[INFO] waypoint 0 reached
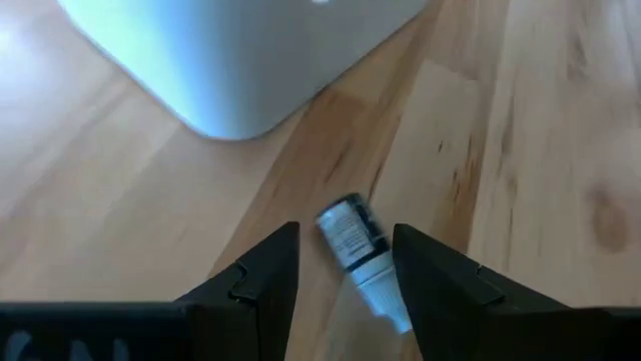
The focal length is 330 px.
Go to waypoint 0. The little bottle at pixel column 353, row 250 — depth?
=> About 11.2 cm.
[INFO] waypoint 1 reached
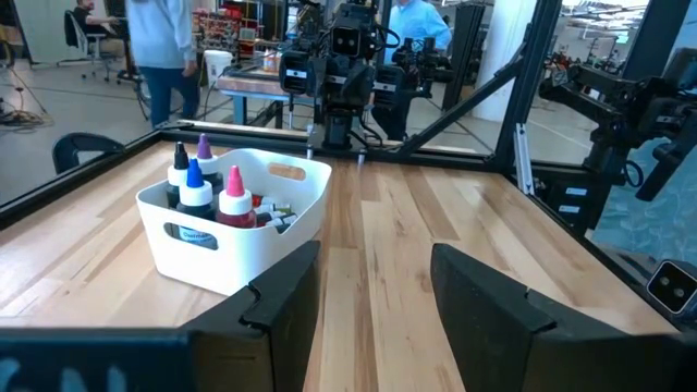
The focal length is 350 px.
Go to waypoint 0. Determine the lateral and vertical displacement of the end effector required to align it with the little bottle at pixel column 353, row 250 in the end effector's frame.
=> 0.0 cm to the right, 0.4 cm down.
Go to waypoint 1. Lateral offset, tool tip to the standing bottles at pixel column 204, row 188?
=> 14.5 cm to the left.
